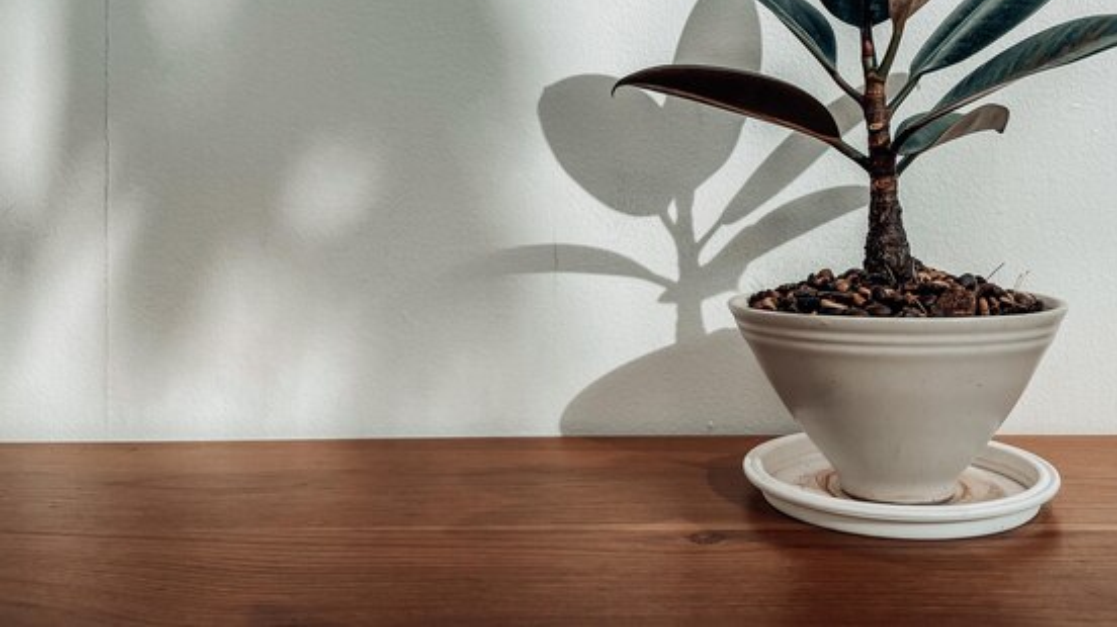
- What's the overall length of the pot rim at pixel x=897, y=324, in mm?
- 174mm.
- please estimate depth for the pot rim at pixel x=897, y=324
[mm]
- 806mm.
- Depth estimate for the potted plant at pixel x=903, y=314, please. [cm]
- 83.7cm.
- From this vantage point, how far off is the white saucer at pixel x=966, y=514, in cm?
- 82.2cm.
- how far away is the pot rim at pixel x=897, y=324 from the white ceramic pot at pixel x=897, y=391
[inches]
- 1.4in.
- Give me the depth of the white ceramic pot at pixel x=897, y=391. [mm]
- 815mm.
